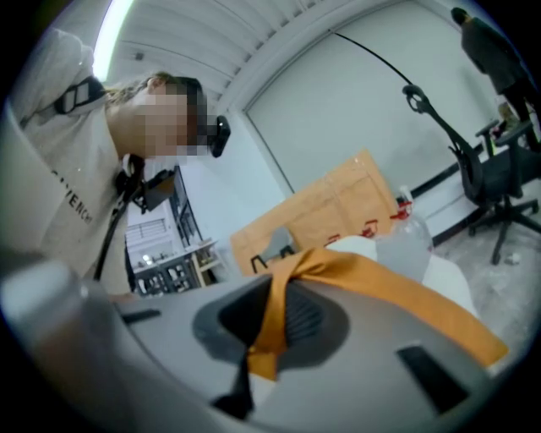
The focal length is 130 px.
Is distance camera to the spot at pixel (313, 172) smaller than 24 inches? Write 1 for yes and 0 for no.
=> 0
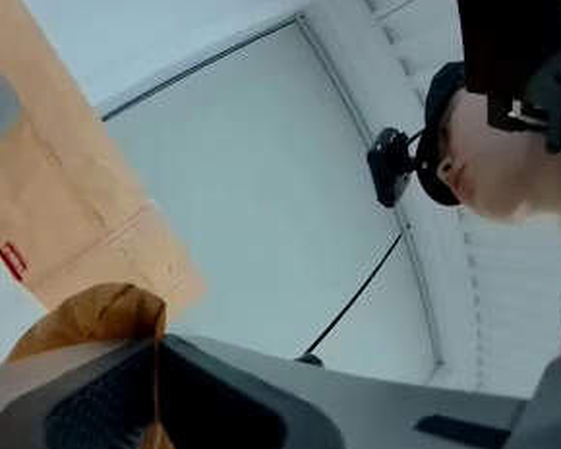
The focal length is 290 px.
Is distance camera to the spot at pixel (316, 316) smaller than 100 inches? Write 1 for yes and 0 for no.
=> 1
